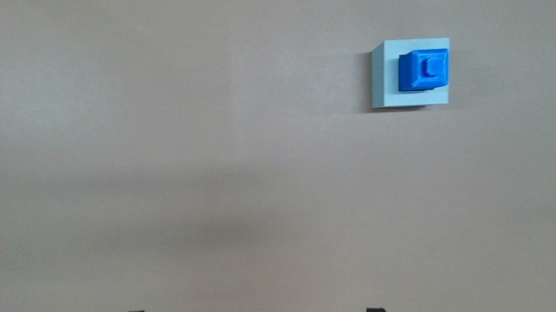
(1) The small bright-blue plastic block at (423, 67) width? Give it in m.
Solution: 0.061 m.
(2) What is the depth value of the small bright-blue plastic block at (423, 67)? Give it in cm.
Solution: 47.6 cm.
